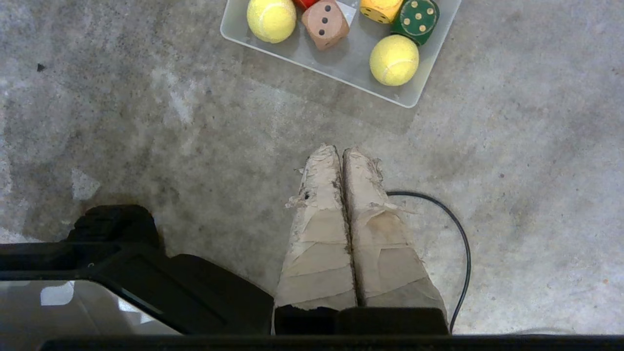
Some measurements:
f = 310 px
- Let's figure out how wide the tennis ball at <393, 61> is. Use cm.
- The tennis ball at <393, 61>: about 6.3 cm.
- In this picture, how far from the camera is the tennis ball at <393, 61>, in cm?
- Looks like 39.6 cm.
